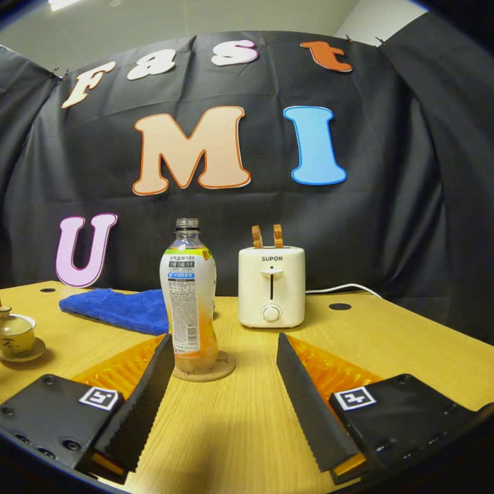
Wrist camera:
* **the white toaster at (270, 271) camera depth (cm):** 39.1
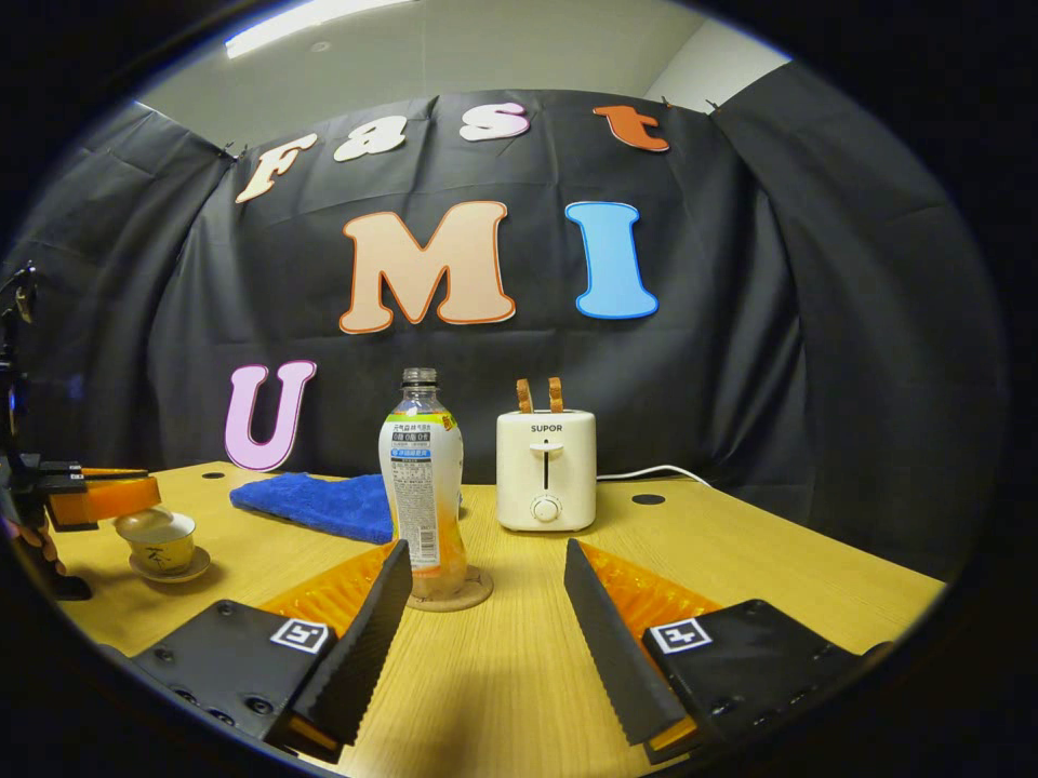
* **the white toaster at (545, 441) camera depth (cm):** 39.9
